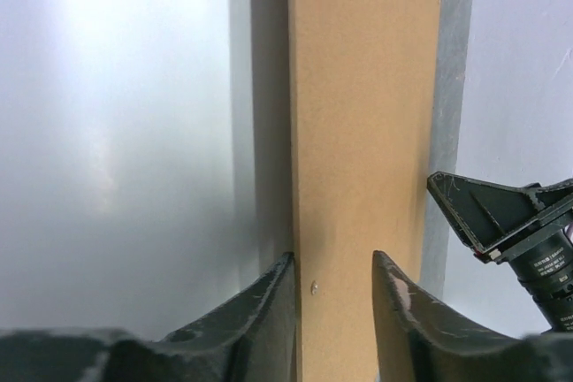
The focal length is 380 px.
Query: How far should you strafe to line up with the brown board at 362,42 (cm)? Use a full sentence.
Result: The horizontal offset in the image from the tool tip to the brown board at 362,42 is 1.6 cm to the right.
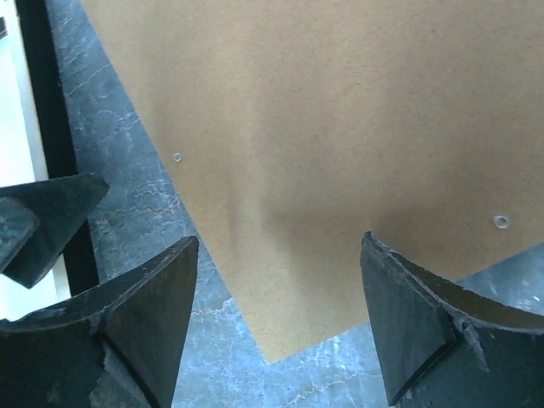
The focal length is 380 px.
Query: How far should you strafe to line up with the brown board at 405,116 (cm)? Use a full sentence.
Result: The horizontal offset in the image from the tool tip to the brown board at 405,116 is 5.0 cm to the right.
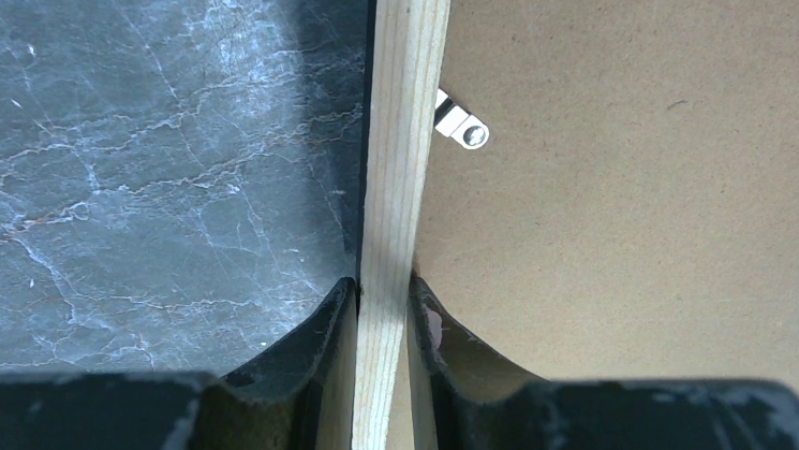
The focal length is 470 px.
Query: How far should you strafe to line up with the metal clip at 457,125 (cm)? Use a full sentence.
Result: The horizontal offset in the image from the tool tip to the metal clip at 457,125 is 2.0 cm to the right.
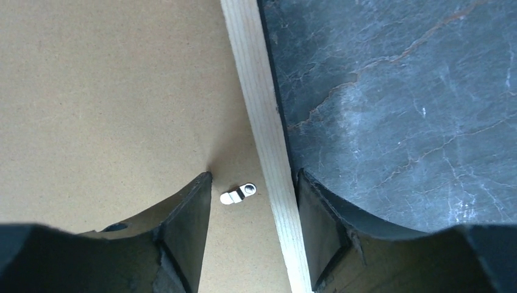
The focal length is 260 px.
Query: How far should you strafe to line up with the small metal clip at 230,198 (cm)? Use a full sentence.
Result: The horizontal offset in the image from the tool tip to the small metal clip at 230,198 is 1.4 cm to the left.
